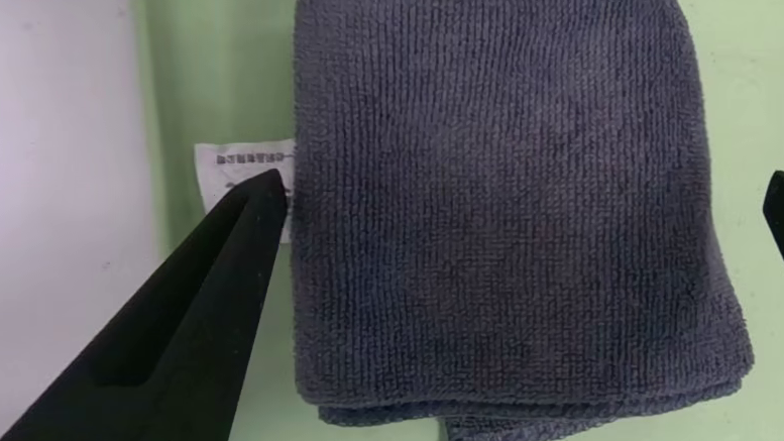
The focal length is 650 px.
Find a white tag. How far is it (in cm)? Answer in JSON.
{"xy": [233, 161], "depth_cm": 15.9}
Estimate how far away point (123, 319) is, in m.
0.08
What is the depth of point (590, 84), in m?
0.13
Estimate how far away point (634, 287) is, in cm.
13.2
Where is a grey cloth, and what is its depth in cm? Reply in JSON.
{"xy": [516, 303], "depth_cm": 13.2}
